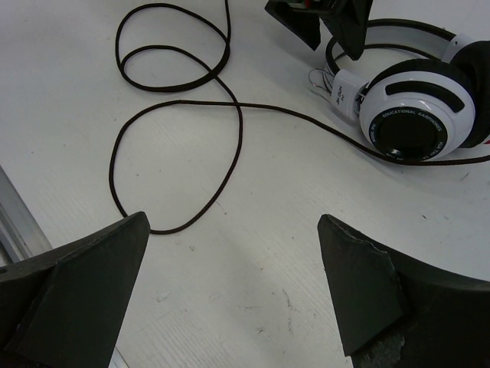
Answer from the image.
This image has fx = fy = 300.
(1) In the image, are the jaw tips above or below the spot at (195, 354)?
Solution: Above.
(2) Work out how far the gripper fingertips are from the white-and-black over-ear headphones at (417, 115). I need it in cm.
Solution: 20.1 centimeters.
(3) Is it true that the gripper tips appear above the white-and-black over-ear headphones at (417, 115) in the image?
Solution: No.
